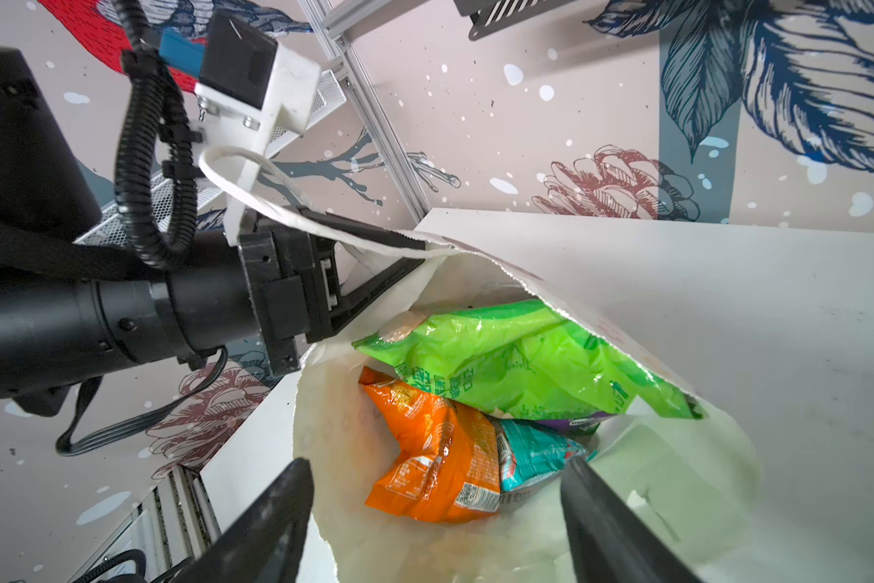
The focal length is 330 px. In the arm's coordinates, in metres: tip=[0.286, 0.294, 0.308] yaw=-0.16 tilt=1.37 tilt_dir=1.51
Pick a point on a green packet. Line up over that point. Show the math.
Green packet: pixel (509, 359)
Going straight down, the gripper lands: below the picture
Gap right in the picture ≈ 0.008 m
Gap up in the picture ≈ 0.117 m
Picture right, in the arm's axes = (cos(yaw), sin(yaw)) = (cos(-0.16), sin(-0.16)) = (0.987, -0.159)
Picture up, in the arm's axes = (-sin(yaw), cos(yaw)) = (0.159, 0.987)
Move = gap right × picture right + gap up × picture up = 0.008 × (0.987, -0.159) + 0.117 × (0.159, 0.987) = (0.026, 0.114) m
Goal = tip + move = (0.286, 0.294) + (0.026, 0.114) = (0.312, 0.408) m
Length of the move = √(0.026² + 0.114²) = 0.117 m
Already lined up (within 0.02 m)? 0.117 ≥ 0.02, so no
